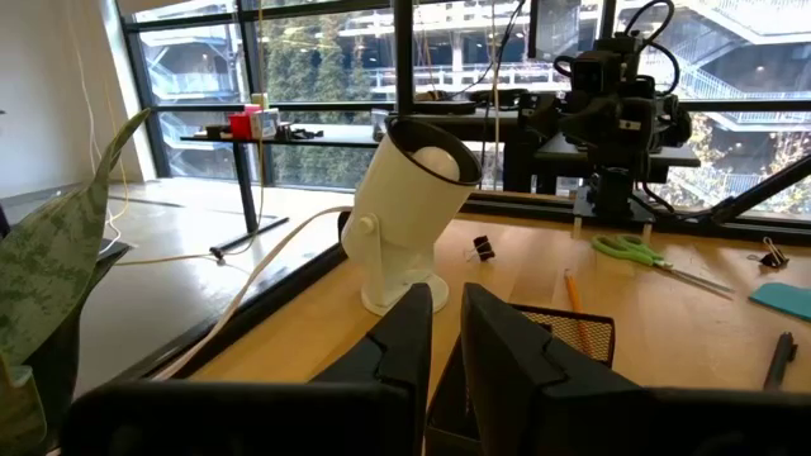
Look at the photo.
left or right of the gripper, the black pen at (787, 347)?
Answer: Right.
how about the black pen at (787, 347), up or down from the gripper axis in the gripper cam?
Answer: Down.
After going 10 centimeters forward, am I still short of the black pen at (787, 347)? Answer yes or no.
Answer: Yes.
